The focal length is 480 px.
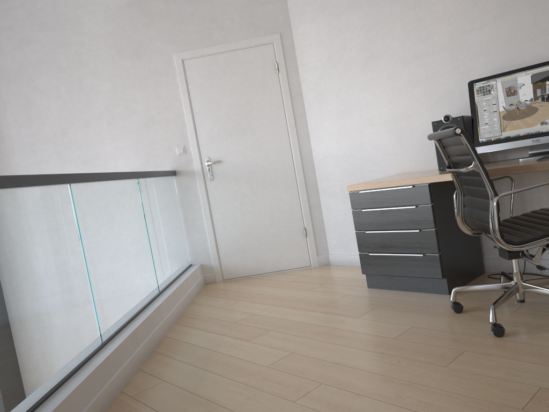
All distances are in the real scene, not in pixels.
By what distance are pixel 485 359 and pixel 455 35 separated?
2151mm

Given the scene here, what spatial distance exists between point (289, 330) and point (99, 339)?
1.05 metres

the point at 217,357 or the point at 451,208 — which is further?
the point at 451,208

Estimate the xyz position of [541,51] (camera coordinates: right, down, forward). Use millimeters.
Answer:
(1584, -917, 2819)

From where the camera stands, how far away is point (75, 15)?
432cm

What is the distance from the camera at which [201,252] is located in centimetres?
444

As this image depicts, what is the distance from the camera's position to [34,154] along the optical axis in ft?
14.6

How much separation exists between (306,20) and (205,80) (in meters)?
1.03

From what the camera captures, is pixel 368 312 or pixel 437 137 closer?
pixel 437 137

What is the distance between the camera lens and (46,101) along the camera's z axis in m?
4.40

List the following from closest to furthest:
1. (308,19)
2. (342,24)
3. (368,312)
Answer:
(368,312)
(342,24)
(308,19)

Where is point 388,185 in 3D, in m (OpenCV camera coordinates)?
(0.74, -0.13, 3.07)

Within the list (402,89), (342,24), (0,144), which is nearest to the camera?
(402,89)

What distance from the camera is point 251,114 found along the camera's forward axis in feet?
14.1

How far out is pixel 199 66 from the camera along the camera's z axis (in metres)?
4.30

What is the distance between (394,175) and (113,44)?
277 cm

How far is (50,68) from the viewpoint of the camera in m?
4.37

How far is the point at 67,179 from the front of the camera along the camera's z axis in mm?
2335

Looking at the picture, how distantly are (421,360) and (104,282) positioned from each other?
1675 mm

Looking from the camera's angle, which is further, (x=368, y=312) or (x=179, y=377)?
(x=368, y=312)

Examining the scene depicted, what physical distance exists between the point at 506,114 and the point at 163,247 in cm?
258

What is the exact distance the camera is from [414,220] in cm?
297

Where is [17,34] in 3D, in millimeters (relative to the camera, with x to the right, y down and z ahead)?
(-2353, -1571, 4361)
